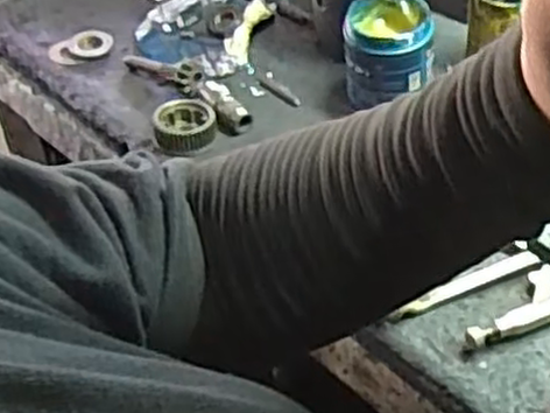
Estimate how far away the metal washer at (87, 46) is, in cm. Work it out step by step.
Endpoints: (66, 45), (113, 45)
True size ≈ 5.9 cm
Apparent size = 113 - 66 = 47 px
Focal length ≈ 860 px
Depth = focal length · true size / apparent size = 860 · 5.9 / 47 = 108.0 cm
